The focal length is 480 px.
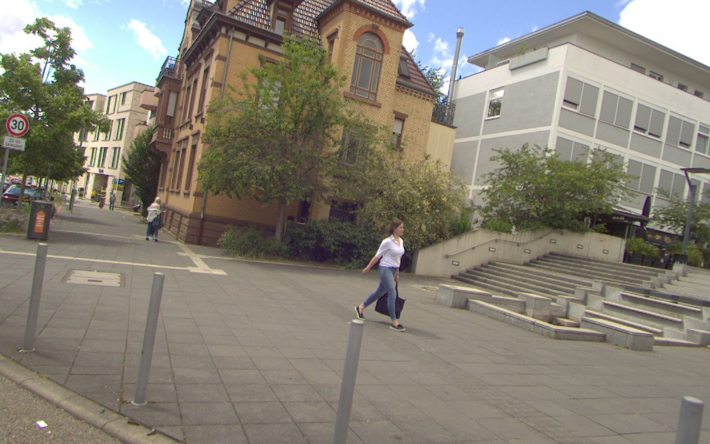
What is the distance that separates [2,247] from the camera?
10.8 meters

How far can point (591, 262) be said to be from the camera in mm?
19008

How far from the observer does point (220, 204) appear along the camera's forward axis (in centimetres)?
2005

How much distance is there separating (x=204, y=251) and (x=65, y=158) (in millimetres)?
5444

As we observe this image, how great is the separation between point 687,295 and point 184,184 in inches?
779

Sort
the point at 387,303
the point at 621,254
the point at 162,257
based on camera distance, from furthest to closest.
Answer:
the point at 621,254 → the point at 162,257 → the point at 387,303

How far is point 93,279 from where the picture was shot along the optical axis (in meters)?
8.40

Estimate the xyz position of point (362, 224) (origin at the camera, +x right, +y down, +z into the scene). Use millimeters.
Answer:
(318, 108, 21370)

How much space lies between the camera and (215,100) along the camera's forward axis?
15.9 metres

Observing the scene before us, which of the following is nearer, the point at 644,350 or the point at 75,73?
the point at 644,350

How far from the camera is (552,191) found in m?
21.2

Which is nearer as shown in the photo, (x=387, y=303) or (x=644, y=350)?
(x=387, y=303)

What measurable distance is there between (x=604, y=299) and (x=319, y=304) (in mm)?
9588

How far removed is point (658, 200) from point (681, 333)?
22.9 meters

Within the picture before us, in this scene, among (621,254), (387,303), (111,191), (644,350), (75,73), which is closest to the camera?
(387,303)

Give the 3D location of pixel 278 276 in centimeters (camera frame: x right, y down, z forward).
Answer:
(-206, 140, 1286)

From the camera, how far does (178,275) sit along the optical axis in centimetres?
1033

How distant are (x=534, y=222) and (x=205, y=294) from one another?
642 inches

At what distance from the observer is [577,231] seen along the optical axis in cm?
2107

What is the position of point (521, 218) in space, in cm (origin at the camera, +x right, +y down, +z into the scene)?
(758, -16, 2223)

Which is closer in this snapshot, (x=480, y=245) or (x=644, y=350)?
(x=644, y=350)

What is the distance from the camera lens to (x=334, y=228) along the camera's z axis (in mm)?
17327

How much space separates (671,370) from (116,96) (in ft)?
216
